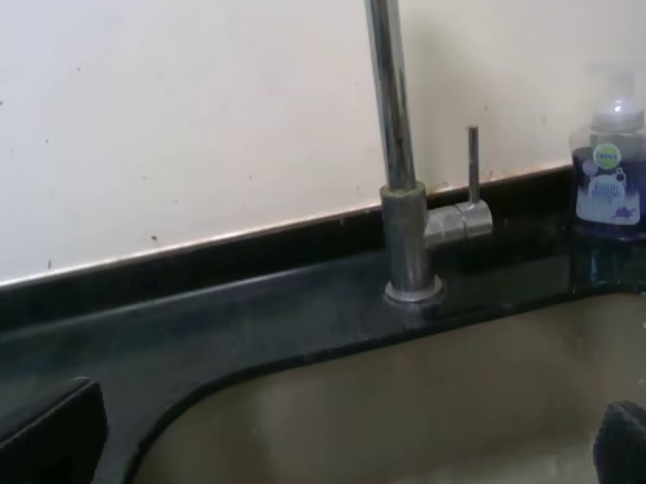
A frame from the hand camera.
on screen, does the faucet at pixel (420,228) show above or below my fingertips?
The faucet at pixel (420,228) appears above the fingertips in the 2D image.
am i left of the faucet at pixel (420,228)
yep
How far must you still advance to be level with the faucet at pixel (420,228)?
Estimated 0.309 meters.
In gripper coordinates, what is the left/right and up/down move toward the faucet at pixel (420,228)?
Move 0.052 meters right and 0.115 meters down.
